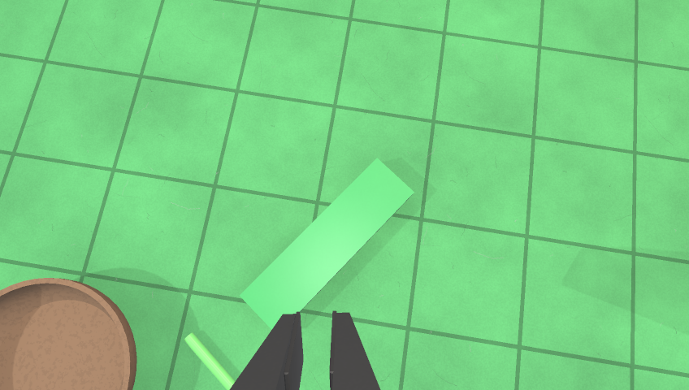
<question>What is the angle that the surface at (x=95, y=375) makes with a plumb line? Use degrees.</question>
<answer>90</answer>
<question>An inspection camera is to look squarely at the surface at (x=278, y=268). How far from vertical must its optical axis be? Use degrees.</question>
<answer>0</answer>
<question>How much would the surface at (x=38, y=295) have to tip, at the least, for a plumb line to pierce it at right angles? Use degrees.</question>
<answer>51</answer>
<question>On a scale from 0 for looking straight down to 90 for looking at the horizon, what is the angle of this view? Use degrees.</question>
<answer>12</answer>
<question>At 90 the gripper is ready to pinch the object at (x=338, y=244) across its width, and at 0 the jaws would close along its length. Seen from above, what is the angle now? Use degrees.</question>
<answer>44</answer>
